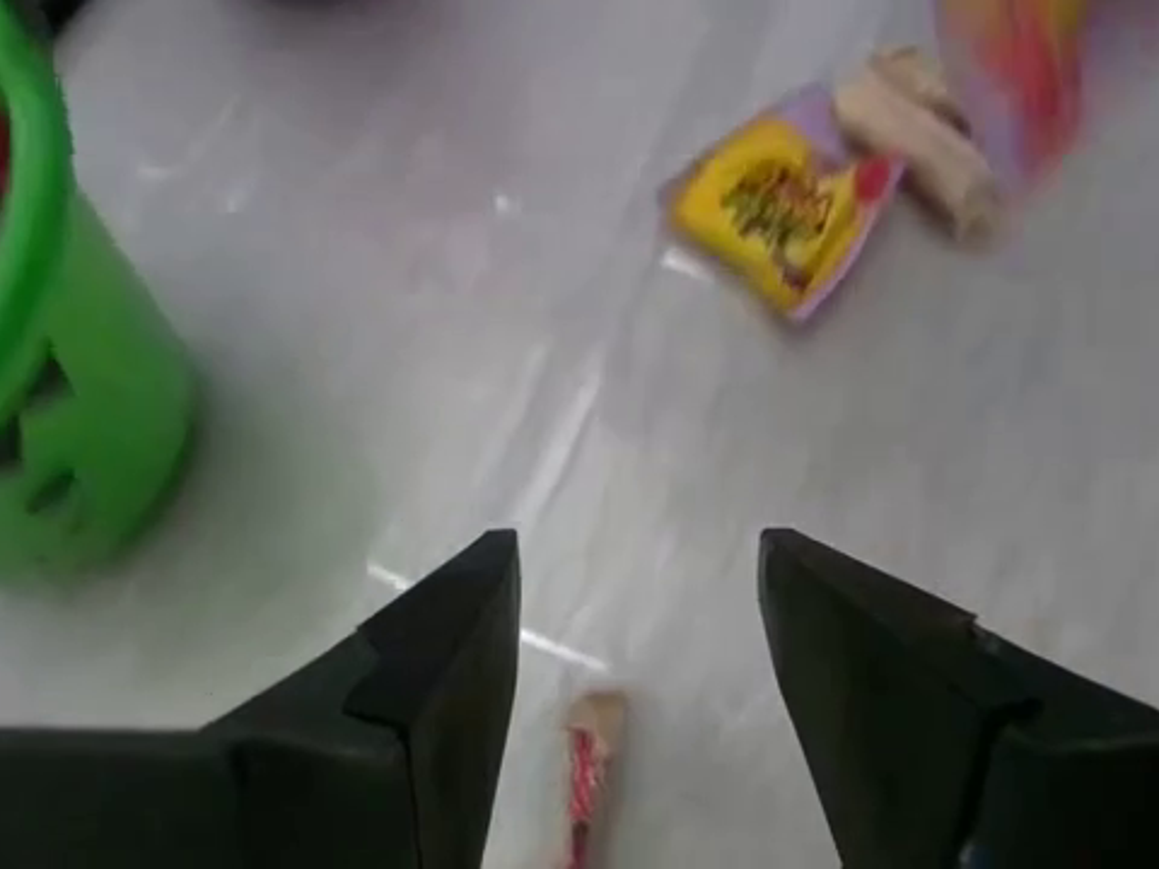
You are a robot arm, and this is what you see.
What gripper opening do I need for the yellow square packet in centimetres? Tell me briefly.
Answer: About 6.7cm across.
